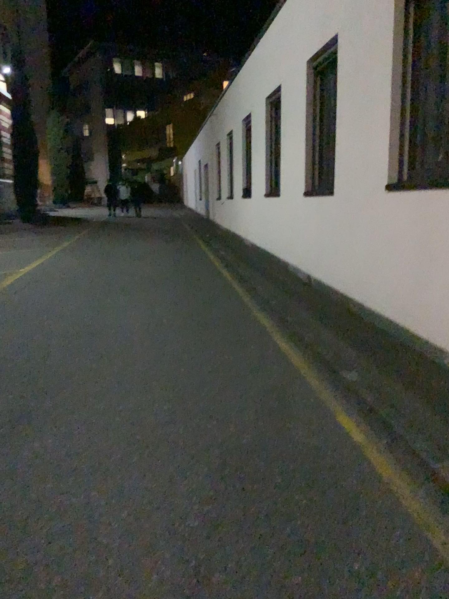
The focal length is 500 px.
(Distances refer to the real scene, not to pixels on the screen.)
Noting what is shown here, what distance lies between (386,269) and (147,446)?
2767 mm

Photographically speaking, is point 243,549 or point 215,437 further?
point 215,437

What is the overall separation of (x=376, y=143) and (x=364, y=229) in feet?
2.67

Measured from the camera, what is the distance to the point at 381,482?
2.47 meters

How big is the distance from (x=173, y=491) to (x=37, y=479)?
26.1 inches

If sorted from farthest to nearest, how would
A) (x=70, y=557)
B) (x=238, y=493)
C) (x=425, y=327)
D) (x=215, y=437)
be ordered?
1. (x=425, y=327)
2. (x=215, y=437)
3. (x=238, y=493)
4. (x=70, y=557)

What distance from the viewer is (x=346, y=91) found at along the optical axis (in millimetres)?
4988

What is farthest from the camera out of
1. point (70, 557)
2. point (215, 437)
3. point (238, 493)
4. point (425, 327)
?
point (425, 327)

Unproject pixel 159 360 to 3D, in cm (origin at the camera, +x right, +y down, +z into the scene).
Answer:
(-53, 55, 406)

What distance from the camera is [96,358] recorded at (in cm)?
408

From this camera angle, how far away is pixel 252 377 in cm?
378

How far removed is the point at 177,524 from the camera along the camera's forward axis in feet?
6.88

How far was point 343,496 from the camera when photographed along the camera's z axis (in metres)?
2.34

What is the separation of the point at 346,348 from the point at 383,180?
5.15 feet

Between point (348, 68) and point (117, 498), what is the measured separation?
4.45m

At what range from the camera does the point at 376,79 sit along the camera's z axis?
4438mm

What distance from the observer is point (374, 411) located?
3197mm

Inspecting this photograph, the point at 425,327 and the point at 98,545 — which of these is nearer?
the point at 98,545

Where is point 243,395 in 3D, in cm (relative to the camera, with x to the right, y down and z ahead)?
(14, 71, 343)

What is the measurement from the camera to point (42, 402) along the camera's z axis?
3.25 metres

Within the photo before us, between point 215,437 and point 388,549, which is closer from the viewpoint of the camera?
point 388,549

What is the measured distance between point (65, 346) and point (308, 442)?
2.43 meters

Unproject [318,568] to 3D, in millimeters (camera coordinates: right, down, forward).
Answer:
(355, 1036, 1873)
